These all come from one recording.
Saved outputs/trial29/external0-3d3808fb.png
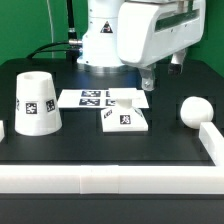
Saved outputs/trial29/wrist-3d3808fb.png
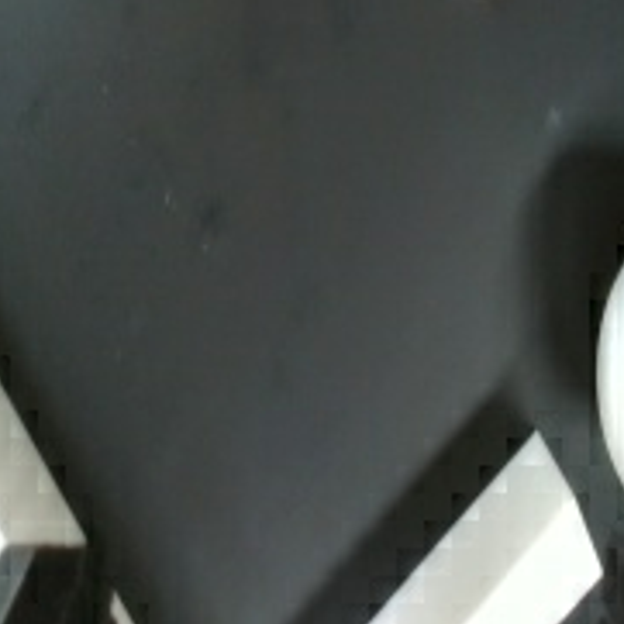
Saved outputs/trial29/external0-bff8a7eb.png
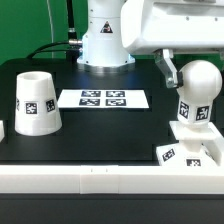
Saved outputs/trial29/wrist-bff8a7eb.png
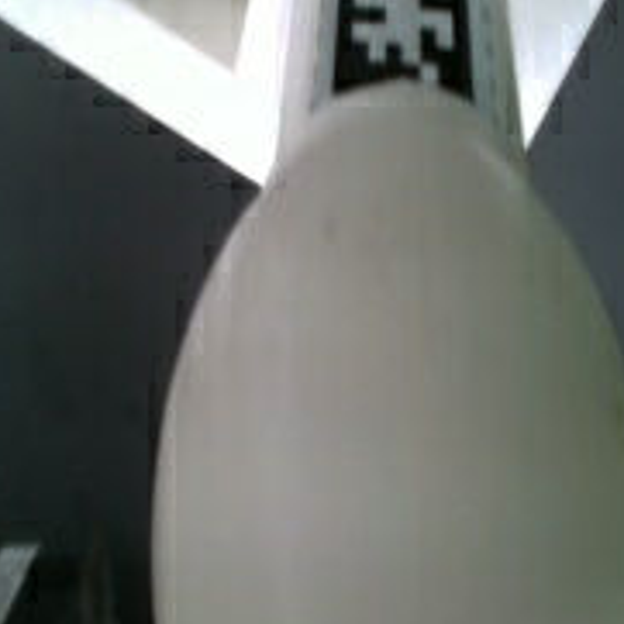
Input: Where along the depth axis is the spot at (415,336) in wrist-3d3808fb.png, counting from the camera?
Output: about 20.1 centimetres
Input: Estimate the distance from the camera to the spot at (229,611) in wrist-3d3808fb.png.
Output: about 21.8 centimetres
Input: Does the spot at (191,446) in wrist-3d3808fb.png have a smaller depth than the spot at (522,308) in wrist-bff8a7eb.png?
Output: no
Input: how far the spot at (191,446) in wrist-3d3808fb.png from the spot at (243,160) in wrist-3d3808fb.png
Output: about 6.4 centimetres
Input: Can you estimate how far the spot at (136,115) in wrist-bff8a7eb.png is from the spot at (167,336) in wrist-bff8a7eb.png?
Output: about 7.3 centimetres
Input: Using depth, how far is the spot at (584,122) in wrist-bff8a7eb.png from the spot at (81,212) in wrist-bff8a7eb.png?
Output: about 20.4 centimetres
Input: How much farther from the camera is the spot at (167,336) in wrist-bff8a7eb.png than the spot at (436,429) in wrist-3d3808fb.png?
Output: 5.9 centimetres
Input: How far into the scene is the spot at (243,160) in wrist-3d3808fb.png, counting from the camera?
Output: about 18.7 centimetres
